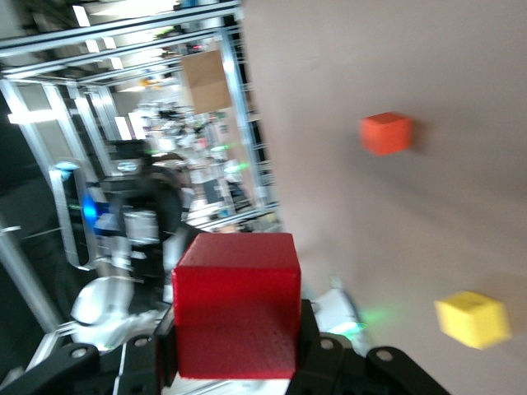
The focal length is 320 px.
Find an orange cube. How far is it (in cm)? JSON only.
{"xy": [384, 132], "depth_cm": 46.1}
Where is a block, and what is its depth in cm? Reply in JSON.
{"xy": [236, 280], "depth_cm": 11.9}
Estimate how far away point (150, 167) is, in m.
0.289
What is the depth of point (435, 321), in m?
0.542
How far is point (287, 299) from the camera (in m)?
0.120
